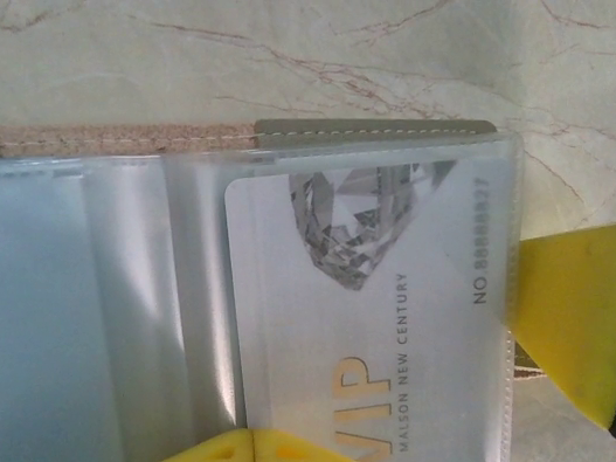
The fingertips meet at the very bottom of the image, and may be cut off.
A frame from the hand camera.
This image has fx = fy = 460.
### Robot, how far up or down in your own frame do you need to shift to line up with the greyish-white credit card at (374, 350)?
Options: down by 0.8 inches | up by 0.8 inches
up by 0.8 inches

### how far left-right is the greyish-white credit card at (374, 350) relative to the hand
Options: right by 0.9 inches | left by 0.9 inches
right by 0.9 inches

